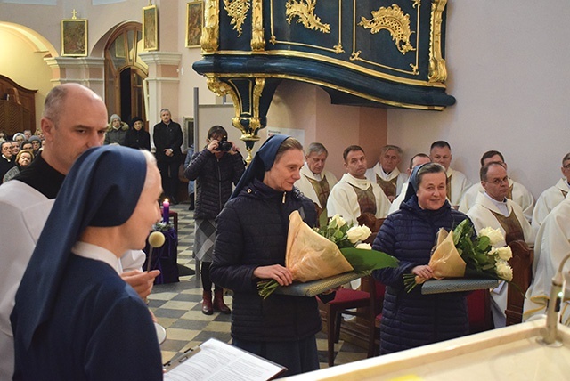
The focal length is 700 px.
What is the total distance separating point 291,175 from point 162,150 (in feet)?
38.8

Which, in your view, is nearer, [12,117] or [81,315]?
[81,315]

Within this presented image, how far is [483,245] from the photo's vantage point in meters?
3.67

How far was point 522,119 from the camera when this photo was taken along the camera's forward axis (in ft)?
23.2

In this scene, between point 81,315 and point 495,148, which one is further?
point 495,148

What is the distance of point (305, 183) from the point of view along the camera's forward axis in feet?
24.1

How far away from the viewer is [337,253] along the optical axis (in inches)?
127

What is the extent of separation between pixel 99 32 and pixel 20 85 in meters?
4.23

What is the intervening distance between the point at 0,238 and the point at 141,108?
1753cm

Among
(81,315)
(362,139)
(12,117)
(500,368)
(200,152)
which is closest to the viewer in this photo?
(81,315)

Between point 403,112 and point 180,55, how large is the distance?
8.76m

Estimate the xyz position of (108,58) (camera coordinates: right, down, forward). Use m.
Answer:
(-4.92, -3.68, 19.36)

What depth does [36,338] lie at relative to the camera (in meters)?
1.64

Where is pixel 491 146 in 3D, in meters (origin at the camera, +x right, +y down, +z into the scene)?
(2.18, -0.47, 7.37)

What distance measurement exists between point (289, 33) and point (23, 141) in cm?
717

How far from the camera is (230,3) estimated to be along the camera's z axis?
6633 mm

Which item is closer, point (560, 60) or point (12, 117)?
point (560, 60)

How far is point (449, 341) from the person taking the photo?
2346 millimetres

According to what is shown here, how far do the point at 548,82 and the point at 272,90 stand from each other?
8.98ft

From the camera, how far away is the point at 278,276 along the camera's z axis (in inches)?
124

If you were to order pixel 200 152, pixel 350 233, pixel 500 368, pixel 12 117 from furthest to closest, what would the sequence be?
pixel 12 117 → pixel 200 152 → pixel 350 233 → pixel 500 368

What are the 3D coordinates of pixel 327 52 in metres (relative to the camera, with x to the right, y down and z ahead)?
(0.41, -1.35, 6.78)

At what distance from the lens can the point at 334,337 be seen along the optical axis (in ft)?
17.5
